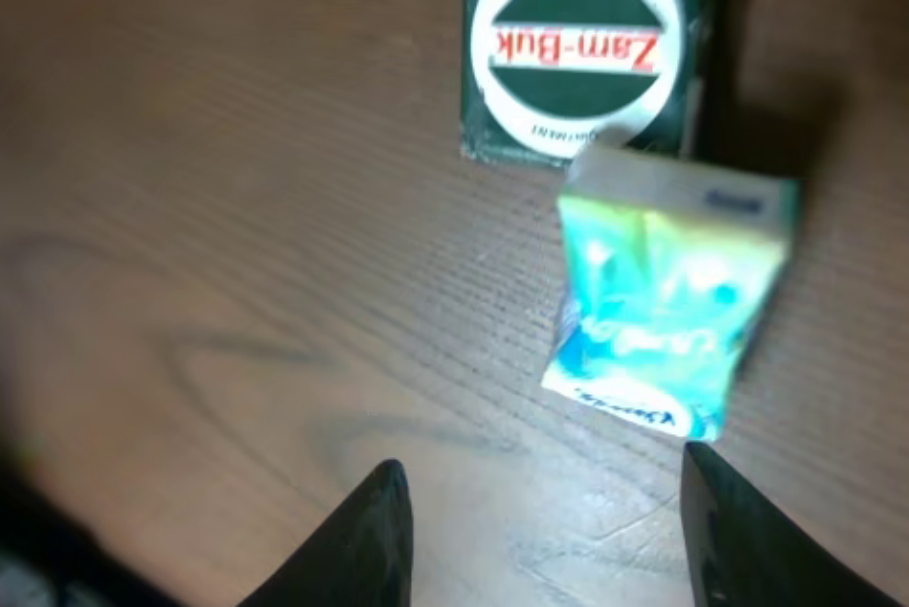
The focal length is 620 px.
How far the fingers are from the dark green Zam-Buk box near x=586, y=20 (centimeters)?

Around 11.4cm, I'd say.

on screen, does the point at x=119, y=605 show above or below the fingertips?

The point at x=119, y=605 appears below the fingertips in the 2D image.

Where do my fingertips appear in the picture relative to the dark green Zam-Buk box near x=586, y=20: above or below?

In the picture, the fingertips are below the dark green Zam-Buk box near x=586, y=20.

